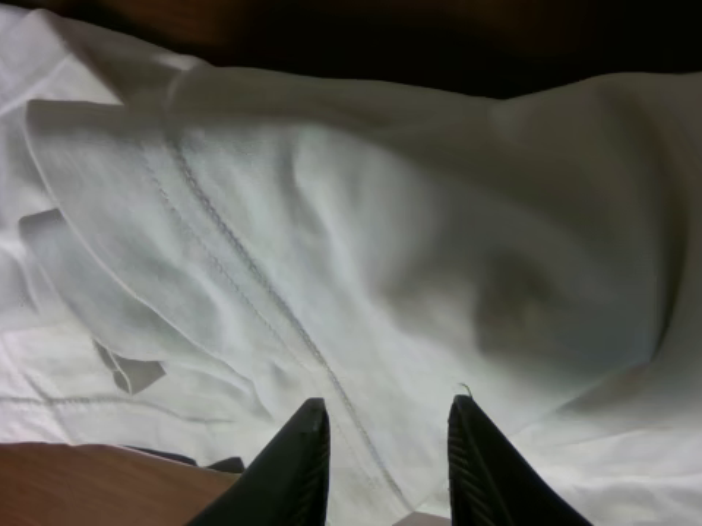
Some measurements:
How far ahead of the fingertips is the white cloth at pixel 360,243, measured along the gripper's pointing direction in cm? approx. 4.2 cm
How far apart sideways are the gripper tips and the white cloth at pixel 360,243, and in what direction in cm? left: 0.7 cm
